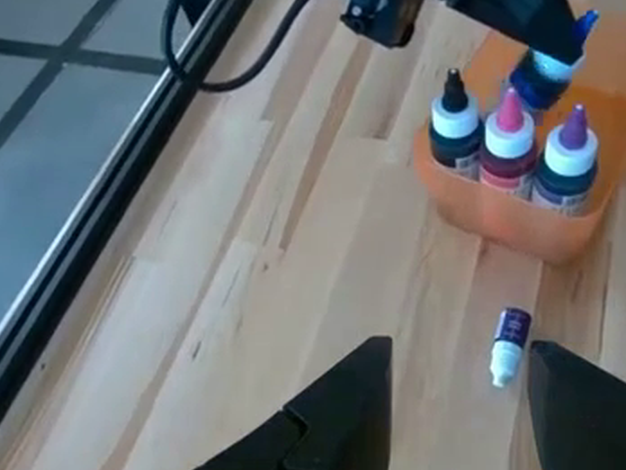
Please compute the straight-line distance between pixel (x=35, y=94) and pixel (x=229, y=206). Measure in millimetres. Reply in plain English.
In the real scene, pixel (x=35, y=94) and pixel (x=229, y=206) are separated by 1764 mm, point to point.

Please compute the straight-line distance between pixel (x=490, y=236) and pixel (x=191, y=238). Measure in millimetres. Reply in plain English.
In the real scene, pixel (x=490, y=236) and pixel (x=191, y=238) are separated by 220 mm, point to point.

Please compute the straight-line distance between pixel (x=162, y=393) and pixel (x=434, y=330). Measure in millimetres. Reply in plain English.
In the real scene, pixel (x=162, y=393) and pixel (x=434, y=330) are separated by 179 mm, point to point.

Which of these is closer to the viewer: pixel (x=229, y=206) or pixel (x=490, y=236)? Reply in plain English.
Of pixel (x=229, y=206) and pixel (x=490, y=236), the lower depth value goes to pixel (x=490, y=236).

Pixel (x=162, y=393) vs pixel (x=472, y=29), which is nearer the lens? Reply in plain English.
Between pixel (x=472, y=29) and pixel (x=162, y=393), the nearer to the camera turns out to be pixel (x=162, y=393).

